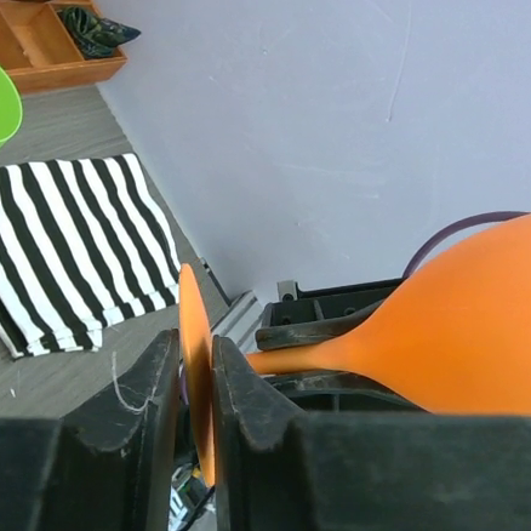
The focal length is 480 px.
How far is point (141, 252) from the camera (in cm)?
61.7
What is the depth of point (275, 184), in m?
0.679
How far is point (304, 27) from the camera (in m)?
0.574
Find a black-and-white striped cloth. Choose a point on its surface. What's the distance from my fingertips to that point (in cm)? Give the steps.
Where the fingertips would meet: at (192, 344), depth ≈ 14.9 cm
Black-and-white striped cloth: at (67, 246), depth ≈ 53.7 cm
Forward = object depth − fingertip depth = 53.7 − 14.9 = 38.8 cm
Right of the fingertips ≈ -14.8 cm
Down from the fingertips ≈ -6.7 cm
Straight-line distance = √(forward² + right² + down²) = √(38.8² + (-14.8)² + (-6.7)²) = 42.1 cm
